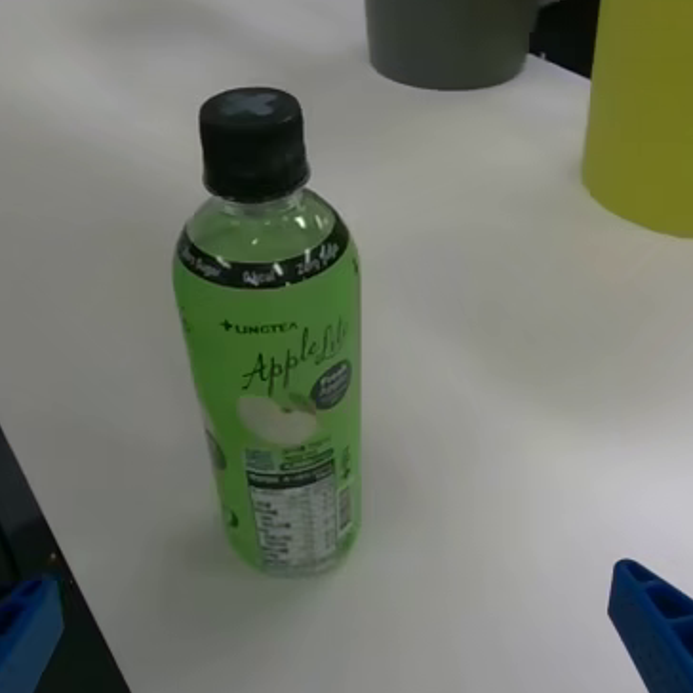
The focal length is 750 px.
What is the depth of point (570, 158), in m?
0.60
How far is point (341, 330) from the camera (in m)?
0.25
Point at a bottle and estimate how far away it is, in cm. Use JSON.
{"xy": [273, 385], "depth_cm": 24.7}
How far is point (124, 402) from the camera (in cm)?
41.2
